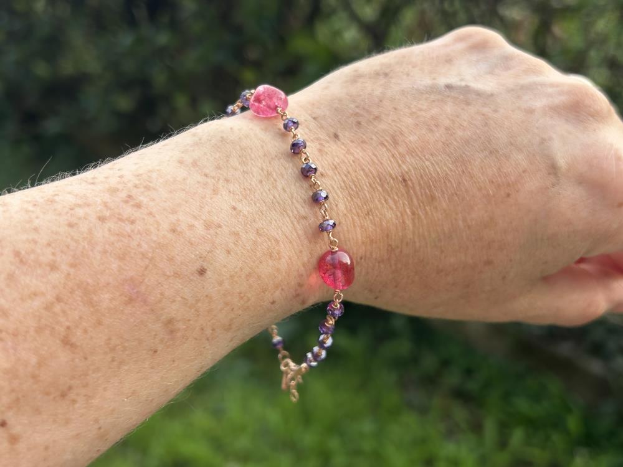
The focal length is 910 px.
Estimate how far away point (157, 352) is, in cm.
21.3
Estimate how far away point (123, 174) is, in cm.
22.3
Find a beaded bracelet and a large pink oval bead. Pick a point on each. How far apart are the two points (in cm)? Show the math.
Beaded bracelet: at (328, 263), depth: about 23.3 cm
Large pink oval bead: at (336, 269), depth: about 23.3 cm
Difference in the image plane: about 0.3 cm
Depth difference = 23.3 - 23.3 = 0.0 cm
Distance = sqrt(difference in the image plane^2 + depth difference^2) = sqrt(0.3^2 + 0.0^2) = 0.3 cm
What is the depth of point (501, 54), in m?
0.274
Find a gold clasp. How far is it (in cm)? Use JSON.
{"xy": [291, 377], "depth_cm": 25.1}
